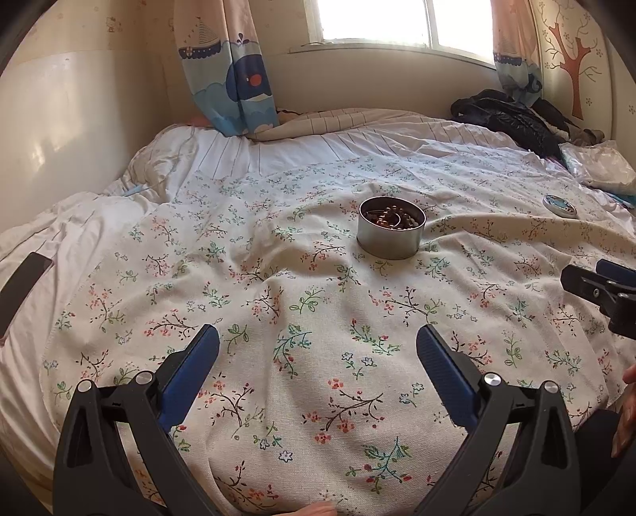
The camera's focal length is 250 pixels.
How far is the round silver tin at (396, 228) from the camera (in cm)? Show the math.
True size ~ 9.1 cm
Edges: (357, 222), (422, 233)
Size in pixels = sqrt((422 - 357)**2 + (233 - 222)**2) = 66 px
Distance = focal length * true size / size in pixels = 250 * 9.1 / 66 = 34.5 cm
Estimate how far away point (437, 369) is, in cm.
8.5
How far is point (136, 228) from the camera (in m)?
0.34
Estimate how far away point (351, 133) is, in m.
0.83
